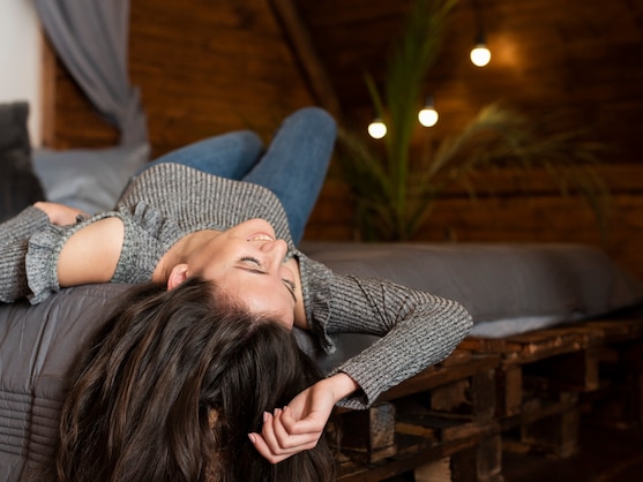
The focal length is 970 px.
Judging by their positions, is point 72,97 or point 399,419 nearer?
point 399,419

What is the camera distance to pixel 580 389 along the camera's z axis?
8.94ft

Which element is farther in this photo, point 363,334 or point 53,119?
point 53,119

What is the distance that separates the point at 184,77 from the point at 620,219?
2336 mm

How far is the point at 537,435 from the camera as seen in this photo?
276cm

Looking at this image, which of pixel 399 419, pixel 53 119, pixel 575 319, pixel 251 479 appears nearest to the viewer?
pixel 251 479

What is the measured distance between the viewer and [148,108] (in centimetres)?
490

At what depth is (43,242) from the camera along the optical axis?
1.74 m

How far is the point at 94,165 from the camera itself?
11.9 ft

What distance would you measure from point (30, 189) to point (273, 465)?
215 cm

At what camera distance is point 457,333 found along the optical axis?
5.63ft

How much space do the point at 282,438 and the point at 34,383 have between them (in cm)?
53

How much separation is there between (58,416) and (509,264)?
157 centimetres

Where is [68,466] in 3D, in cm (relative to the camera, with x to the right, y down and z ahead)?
(-38, 34, 147)

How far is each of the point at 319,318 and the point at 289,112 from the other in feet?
12.7

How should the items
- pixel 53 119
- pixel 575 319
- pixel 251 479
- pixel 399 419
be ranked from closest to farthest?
pixel 251 479
pixel 399 419
pixel 575 319
pixel 53 119

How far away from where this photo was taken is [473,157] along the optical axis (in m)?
4.51

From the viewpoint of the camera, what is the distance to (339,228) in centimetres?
580

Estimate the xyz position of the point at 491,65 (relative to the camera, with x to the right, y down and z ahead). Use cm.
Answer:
(86, -90, 494)

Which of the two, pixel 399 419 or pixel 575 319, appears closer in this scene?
pixel 399 419

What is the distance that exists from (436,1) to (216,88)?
4.79 ft

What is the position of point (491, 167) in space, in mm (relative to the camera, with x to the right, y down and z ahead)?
(898, -388, 5140)

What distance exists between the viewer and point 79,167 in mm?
3589
